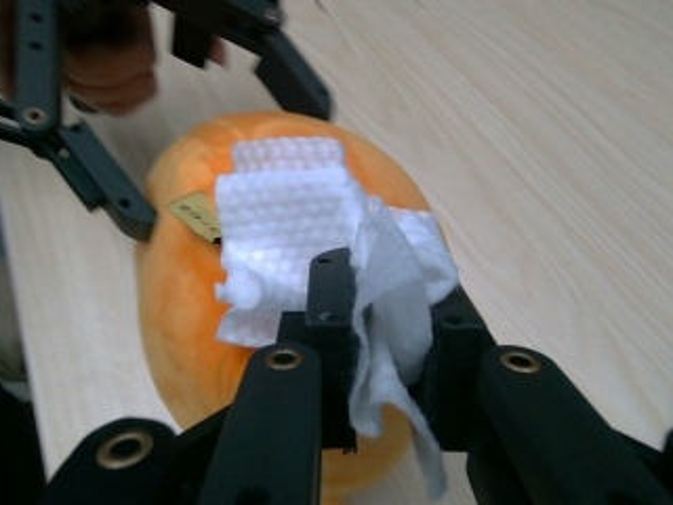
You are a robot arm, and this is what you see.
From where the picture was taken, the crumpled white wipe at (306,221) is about 10.7cm away.
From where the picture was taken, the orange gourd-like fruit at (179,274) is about 11.5cm away.
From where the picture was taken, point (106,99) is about 20.7cm away.
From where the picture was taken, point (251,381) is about 6.3cm away.
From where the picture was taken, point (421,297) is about 8.0cm away.
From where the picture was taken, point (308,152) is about 12.0cm away.
